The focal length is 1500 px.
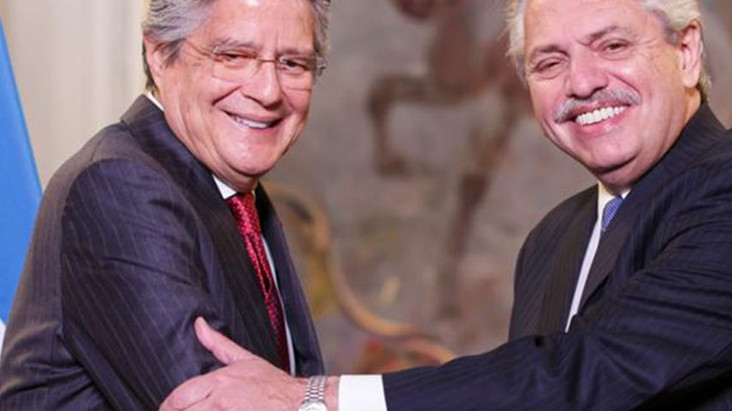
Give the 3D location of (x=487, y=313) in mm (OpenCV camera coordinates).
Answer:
(507, 452, 6278)

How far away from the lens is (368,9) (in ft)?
20.7

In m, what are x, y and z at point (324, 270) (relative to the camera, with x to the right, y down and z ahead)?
(-0.17, 0.27, 6.29)

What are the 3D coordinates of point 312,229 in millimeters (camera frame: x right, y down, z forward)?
(-220, 100, 6283)

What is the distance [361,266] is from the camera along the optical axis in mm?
6300

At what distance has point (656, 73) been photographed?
280 centimetres

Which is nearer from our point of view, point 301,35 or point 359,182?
point 301,35

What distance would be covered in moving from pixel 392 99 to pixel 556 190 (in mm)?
785

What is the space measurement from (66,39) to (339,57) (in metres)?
1.13

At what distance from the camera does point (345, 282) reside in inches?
248

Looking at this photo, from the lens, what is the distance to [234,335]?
2.57 metres

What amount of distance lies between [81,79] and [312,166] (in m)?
1.01

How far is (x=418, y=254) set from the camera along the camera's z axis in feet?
20.6

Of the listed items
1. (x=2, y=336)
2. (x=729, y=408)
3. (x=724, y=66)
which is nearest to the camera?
(x=729, y=408)

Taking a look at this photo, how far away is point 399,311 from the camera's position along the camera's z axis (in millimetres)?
6284

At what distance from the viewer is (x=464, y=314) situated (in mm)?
6277

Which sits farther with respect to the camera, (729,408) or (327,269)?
(327,269)

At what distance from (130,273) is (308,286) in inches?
151

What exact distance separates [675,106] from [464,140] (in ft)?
11.3

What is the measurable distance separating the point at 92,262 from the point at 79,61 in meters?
3.98

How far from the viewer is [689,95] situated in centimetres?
287

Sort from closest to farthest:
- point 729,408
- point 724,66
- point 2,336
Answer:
point 729,408
point 2,336
point 724,66

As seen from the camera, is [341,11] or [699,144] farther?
[341,11]
